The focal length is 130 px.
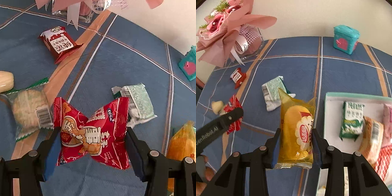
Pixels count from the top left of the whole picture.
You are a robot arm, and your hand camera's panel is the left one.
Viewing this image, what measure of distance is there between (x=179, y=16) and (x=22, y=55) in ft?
1.467

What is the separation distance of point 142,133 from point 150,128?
0.021 m

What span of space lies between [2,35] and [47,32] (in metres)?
0.118

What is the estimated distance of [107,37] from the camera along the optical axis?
267mm

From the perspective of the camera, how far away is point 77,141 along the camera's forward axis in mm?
101

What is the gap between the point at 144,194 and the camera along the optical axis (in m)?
0.155

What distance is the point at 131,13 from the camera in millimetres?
327

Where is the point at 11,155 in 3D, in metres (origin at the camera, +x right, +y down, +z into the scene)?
(-0.114, 0.077, 0.124)

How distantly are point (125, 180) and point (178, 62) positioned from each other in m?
0.373

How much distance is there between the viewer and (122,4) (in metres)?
0.182

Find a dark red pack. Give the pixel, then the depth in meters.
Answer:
(59, 43), 0.191 meters

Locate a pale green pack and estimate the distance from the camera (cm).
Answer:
[137,104], 18.8 cm

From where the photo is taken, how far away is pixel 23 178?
4.9 cm

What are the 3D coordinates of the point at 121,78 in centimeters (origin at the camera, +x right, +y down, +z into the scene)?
(4.3, -3.6, 22.7)

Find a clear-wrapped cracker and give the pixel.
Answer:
(30, 111)

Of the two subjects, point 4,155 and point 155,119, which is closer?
point 4,155

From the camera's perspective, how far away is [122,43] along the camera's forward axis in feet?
0.888

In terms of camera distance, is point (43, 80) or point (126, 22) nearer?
point (43, 80)

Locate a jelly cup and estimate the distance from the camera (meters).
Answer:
(0, 82), 0.134 meters

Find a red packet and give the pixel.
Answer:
[91, 132]

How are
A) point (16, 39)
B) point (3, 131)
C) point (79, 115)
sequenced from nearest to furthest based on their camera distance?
1. point (79, 115)
2. point (3, 131)
3. point (16, 39)

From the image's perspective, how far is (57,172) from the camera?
0.451 feet
